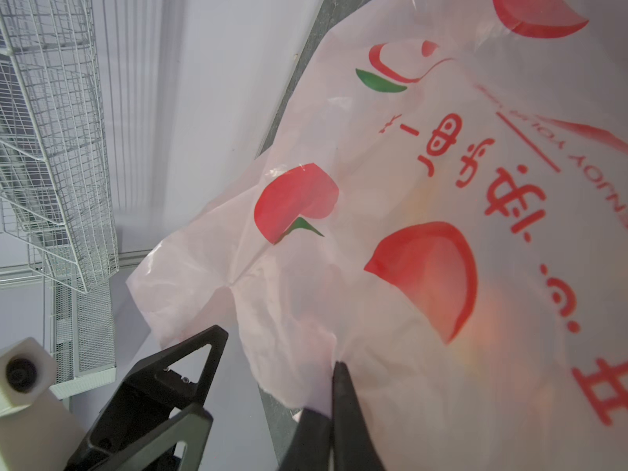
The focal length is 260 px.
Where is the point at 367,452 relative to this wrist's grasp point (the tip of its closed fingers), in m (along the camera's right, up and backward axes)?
(0.007, 0.003, 0.037)

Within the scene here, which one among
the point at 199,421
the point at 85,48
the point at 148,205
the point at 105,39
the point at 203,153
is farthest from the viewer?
the point at 148,205

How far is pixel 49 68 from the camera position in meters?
0.233

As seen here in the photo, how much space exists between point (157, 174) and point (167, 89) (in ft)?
0.635

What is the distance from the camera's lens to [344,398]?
0.244 ft

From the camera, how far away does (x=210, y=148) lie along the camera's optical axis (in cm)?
57.0

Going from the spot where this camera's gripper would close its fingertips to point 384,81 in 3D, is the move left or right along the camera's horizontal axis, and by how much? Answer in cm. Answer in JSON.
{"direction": "right", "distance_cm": 3.5}

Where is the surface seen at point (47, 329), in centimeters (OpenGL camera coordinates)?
(-57.0, -18.8, -61.0)

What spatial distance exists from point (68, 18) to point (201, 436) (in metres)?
0.313

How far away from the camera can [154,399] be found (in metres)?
0.230

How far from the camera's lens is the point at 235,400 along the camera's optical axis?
72.3 centimetres

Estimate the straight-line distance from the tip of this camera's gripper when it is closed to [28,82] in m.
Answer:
0.315

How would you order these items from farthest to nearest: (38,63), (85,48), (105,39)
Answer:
(105,39)
(85,48)
(38,63)

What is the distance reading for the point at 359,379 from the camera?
90 mm

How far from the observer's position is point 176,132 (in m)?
0.511

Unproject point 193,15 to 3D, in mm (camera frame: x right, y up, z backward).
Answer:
(-166, 285, -367)

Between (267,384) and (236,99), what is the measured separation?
0.506 metres

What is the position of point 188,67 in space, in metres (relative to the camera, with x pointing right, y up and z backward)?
(-0.196, 0.249, -0.422)

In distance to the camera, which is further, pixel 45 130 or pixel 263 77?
pixel 263 77

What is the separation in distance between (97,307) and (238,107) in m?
0.480

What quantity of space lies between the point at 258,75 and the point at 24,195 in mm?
429

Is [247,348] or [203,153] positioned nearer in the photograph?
[247,348]

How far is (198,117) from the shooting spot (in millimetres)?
500

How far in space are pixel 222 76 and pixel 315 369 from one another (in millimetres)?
490

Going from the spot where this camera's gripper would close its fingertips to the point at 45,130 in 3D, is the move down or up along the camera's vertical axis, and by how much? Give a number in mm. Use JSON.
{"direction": "up", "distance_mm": 141}

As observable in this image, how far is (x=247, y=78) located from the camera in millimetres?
465

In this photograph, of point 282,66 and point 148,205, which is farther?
point 148,205
